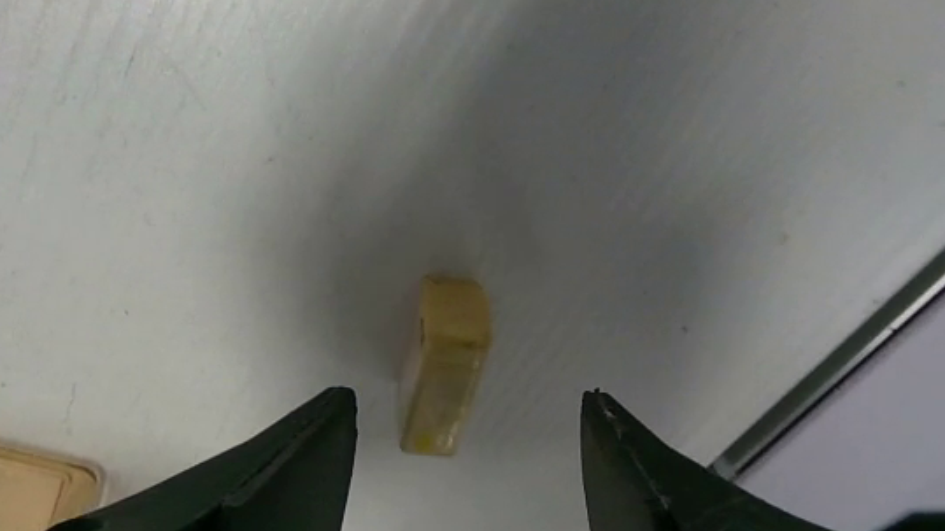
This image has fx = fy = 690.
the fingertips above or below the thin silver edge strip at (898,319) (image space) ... below
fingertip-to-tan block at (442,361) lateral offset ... 4 mm left
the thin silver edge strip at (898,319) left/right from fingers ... 107 mm right
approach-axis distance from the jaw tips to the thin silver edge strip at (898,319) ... 29 mm
